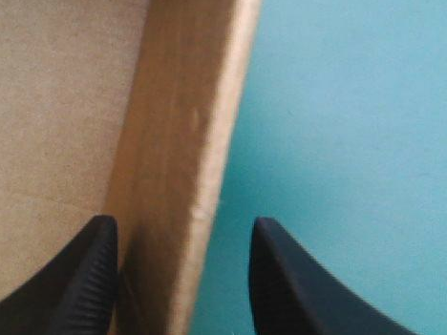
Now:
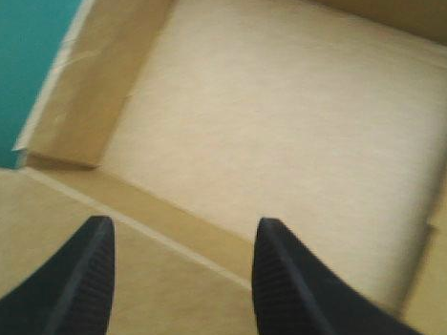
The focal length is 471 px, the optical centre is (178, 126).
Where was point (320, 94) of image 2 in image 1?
out of view
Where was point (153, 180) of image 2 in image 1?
out of view
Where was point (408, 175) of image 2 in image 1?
out of view
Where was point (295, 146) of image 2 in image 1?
out of view
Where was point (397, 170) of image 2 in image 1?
out of view
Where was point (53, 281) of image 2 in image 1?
on the gripper
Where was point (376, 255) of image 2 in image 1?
out of view
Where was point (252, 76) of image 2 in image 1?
out of view
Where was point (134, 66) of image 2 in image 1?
out of view
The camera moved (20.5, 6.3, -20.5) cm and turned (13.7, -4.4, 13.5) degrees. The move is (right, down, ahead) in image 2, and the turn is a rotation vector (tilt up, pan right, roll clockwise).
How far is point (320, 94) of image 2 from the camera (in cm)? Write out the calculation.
Same point in image 1: out of view, so can't triangulate
Depth by eye ~ 33.4 cm
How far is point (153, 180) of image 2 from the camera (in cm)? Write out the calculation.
Same point in image 1: out of view, so can't triangulate
Depth by eye ~ 34.4 cm
